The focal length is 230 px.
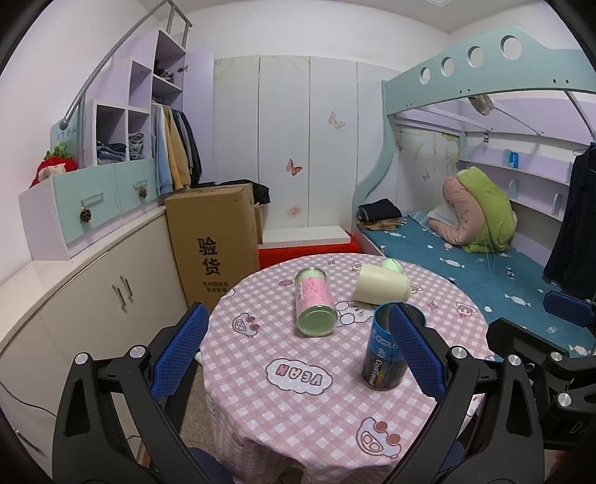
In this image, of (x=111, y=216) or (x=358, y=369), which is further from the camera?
(x=111, y=216)

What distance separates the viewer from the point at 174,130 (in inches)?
44.27

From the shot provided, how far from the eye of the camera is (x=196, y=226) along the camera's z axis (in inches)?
42.39

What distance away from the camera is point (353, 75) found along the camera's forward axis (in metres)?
1.465

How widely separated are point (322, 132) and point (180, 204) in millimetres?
1183

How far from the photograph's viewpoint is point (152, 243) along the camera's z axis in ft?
3.049

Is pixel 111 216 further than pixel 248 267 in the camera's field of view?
No

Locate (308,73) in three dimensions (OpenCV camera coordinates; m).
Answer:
(0.079, -1.301, 1.443)

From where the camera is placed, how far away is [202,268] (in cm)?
116.5

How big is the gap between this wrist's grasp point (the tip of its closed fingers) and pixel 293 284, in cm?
39.6

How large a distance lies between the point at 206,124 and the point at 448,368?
5.970ft

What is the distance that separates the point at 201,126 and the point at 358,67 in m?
1.349

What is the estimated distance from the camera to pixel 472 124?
50.17 inches

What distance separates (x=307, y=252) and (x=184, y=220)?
827 mm

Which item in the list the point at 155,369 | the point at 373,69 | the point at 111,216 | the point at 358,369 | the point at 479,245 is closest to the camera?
the point at 155,369

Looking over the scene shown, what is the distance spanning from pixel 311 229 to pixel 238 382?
1563 millimetres

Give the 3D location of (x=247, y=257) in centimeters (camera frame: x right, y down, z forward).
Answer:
(-26.6, 9.1, 116.8)

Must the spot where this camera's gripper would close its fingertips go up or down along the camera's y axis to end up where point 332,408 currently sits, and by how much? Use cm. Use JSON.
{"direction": "down", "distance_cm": 17.9}

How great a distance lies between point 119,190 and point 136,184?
0.145 metres

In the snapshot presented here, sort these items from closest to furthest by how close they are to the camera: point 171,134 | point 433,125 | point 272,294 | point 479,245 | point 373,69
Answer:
point 272,294 < point 171,134 < point 479,245 < point 373,69 < point 433,125

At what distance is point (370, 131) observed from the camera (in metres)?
1.648

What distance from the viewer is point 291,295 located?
479 mm

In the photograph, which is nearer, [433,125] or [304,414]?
[304,414]

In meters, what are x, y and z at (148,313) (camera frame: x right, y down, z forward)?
(-0.669, 0.330, 0.819)

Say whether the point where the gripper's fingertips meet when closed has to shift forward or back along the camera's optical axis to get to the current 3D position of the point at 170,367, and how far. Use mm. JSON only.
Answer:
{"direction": "back", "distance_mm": 63}

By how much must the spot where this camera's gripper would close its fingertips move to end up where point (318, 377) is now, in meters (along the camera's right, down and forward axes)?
(0.029, 0.160, 0.149)

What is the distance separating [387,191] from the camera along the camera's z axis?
71.99 inches
